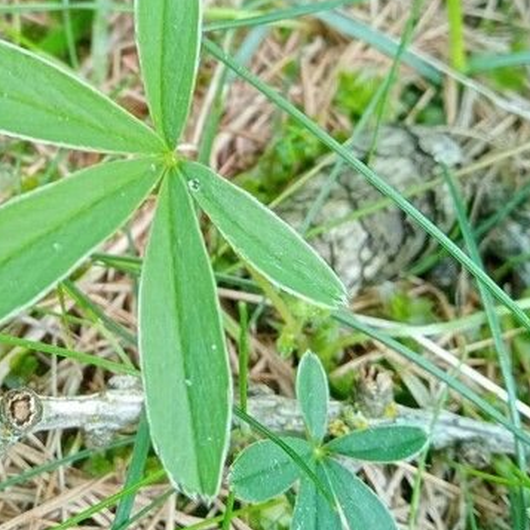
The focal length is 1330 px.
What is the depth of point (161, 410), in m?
0.116
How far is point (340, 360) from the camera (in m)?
0.157
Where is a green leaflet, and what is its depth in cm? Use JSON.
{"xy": [183, 346], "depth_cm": 11.9}
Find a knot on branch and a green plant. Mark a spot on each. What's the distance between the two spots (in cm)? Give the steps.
Knot on branch: at (8, 423), depth ≈ 13.4 cm
Green plant: at (100, 205), depth ≈ 12.2 cm
Gap across the image ≈ 2.5 cm
Depth gap = 13.4 − 12.2 = 1.2 cm
Straight-line distance = √(gap across the image² + depth gap²) = √(2.5² + 1.2²) = 2.8 cm
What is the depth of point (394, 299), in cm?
16.0
